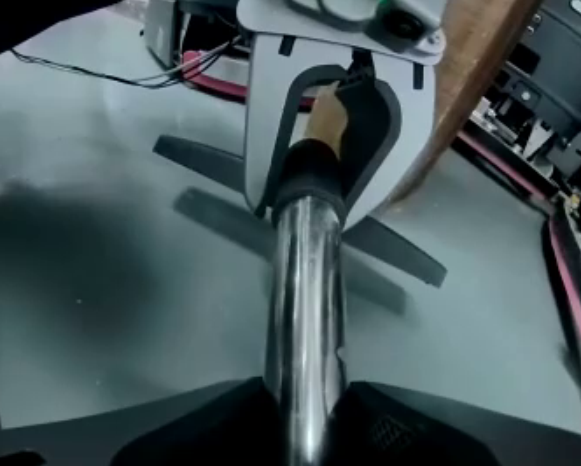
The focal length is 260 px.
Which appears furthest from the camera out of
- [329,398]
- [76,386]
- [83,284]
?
[83,284]

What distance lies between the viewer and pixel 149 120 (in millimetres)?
369

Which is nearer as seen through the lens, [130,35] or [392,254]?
[392,254]

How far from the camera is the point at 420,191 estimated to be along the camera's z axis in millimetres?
435

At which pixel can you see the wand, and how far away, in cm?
(308,310), 10.4 cm

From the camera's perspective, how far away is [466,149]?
2.188 feet

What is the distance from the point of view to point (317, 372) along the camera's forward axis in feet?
0.30

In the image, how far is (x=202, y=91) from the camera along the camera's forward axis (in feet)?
1.54

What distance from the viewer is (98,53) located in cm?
54.0

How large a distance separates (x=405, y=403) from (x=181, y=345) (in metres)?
0.17

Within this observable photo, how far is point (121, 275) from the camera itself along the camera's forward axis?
0.673ft

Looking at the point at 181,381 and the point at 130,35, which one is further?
the point at 130,35

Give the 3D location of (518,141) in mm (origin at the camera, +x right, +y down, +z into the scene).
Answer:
(739, -316, 673)

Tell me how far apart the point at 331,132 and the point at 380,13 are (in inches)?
9.06

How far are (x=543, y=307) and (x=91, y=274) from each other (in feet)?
2.04

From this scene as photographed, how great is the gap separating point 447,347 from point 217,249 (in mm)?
256

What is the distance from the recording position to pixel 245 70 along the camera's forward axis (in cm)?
41.7

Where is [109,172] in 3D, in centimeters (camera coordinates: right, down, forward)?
(-21.3, -7.3, 27.9)
